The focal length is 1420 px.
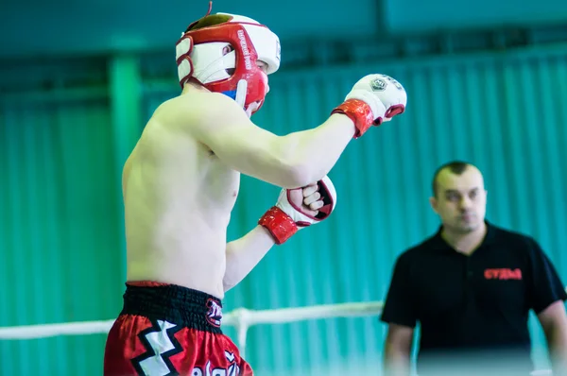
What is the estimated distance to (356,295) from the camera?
37.5 ft

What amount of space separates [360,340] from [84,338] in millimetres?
2238

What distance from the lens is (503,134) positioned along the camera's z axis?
37.9 ft

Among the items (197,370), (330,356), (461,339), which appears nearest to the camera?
(197,370)

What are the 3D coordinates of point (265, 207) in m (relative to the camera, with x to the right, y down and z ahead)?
(-0.15, 0.16, 11.59)

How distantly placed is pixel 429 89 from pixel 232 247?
7447 millimetres

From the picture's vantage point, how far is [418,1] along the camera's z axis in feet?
35.8

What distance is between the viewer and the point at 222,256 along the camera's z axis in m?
3.84

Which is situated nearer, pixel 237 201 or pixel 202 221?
pixel 202 221

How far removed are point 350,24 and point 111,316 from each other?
10.0 ft

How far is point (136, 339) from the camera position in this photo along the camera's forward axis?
3.48m

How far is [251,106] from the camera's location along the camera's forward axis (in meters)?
4.14

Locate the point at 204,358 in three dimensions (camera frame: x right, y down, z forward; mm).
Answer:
(-195, 421, 3512)

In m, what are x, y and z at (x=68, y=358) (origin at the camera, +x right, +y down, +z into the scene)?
(-1.73, 1.38, 11.47)

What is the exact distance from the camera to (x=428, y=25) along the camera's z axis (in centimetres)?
1131

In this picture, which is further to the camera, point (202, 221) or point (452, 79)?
point (452, 79)

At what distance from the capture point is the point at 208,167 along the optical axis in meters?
3.68

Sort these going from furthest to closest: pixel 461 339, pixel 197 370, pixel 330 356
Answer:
pixel 330 356 → pixel 461 339 → pixel 197 370

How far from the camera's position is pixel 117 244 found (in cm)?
1176

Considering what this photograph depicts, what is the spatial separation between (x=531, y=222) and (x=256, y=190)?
2.23 m

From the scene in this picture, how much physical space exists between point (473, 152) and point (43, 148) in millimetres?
3581

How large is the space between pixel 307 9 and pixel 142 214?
7.30 metres
